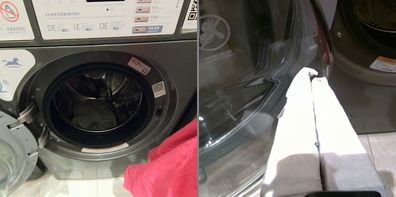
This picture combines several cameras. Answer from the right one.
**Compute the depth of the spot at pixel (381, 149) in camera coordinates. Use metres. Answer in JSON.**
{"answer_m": 0.787}

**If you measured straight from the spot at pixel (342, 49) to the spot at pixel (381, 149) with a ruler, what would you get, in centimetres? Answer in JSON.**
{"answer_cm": 43.5}

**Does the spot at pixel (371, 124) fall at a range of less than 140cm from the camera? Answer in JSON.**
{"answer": true}

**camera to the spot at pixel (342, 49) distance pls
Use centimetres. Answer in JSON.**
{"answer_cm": 51.3}

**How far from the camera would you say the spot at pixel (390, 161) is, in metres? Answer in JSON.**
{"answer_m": 0.764}

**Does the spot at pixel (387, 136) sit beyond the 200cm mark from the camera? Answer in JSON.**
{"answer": false}

